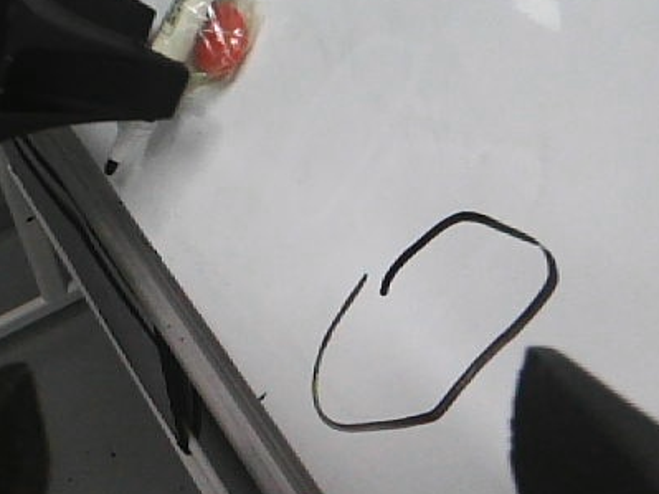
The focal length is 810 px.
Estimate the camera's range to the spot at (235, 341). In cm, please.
31.1
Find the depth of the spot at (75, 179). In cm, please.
37.0
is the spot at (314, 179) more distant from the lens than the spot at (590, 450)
yes
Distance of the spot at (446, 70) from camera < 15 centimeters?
no
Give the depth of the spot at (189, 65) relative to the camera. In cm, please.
30.5
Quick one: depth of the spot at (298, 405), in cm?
29.0
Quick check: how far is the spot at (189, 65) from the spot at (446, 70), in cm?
10.6
